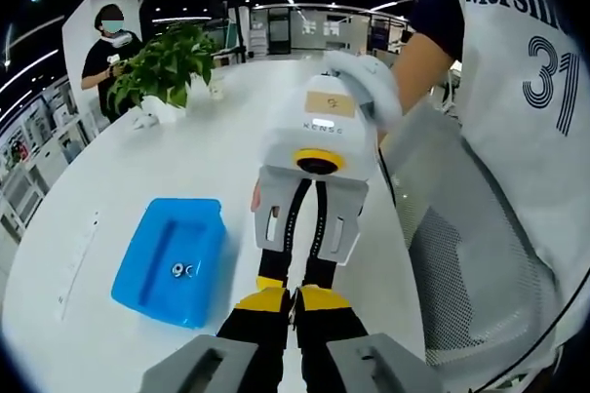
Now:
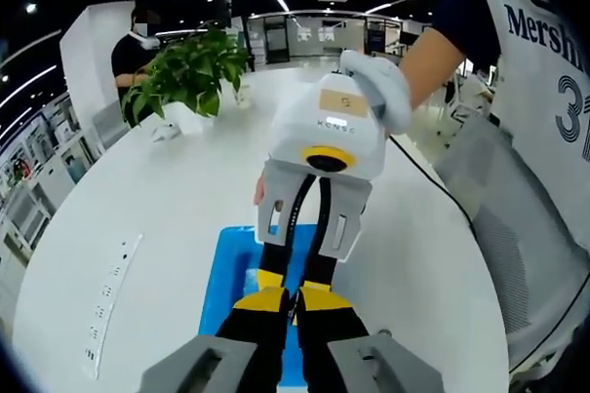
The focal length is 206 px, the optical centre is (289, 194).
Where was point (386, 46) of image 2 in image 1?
[389, 44]
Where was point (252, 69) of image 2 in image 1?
[242, 60]
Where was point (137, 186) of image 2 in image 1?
[114, 167]
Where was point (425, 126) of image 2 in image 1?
hidden
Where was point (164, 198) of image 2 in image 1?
[131, 177]
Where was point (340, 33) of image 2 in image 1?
[345, 28]
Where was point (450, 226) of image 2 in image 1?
[374, 220]
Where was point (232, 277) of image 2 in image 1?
[157, 239]
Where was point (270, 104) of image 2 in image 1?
[242, 96]
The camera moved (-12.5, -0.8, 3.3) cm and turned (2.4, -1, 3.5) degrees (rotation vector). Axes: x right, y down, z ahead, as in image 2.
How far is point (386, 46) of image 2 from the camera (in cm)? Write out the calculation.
Match in image 1: (389, 44)
Lens distortion: too large to triangulate
Depth: about 404.2 cm
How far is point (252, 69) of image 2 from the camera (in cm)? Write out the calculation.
Match in image 1: (242, 60)
Lens distortion: too large to triangulate
Depth: about 159.9 cm
